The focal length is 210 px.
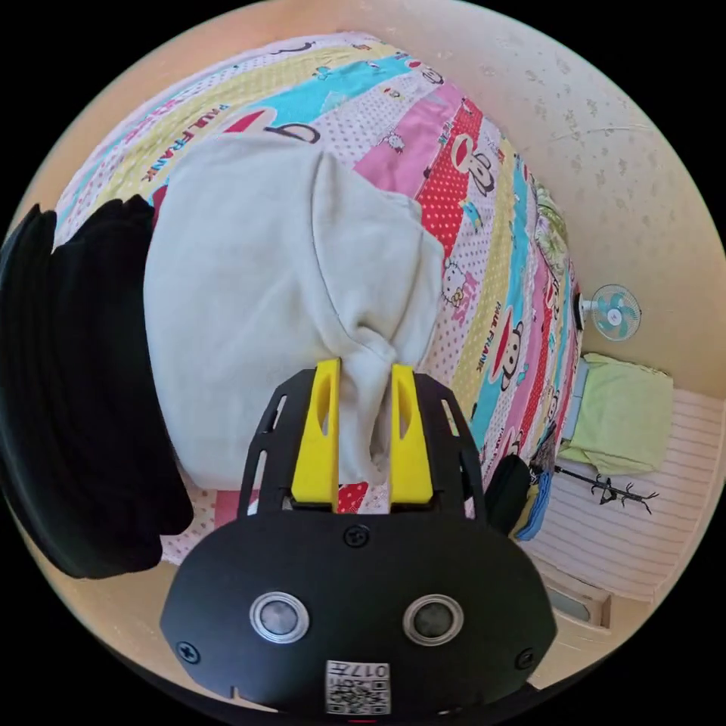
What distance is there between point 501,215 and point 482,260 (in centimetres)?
23.9

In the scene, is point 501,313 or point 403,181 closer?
point 403,181

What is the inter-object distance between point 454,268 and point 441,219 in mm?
100

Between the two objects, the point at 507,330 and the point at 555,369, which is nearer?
the point at 507,330

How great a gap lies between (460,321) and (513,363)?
0.295m

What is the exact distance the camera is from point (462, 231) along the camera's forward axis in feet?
1.167

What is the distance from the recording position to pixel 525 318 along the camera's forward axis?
0.540m

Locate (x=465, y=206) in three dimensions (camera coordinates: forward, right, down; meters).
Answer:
(0.360, 0.223, -0.365)

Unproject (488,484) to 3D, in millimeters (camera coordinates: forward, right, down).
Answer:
(566, 398, 370)

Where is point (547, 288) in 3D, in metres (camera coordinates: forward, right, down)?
(0.663, 0.767, -0.344)

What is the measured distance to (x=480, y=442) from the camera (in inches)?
19.13

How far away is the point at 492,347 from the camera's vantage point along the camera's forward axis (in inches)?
17.54

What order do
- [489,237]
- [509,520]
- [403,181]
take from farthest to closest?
[509,520] > [489,237] > [403,181]

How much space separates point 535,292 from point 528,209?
0.370 metres

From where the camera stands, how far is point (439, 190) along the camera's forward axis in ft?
1.066

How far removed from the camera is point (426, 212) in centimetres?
31.2

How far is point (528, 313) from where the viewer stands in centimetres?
55.7

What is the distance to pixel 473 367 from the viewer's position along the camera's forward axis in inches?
16.39

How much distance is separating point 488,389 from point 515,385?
17.7 cm

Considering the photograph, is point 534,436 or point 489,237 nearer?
point 489,237

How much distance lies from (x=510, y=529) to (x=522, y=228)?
1203mm

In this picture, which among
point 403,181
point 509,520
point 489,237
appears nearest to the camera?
point 403,181

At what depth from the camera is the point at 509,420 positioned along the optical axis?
56.3cm
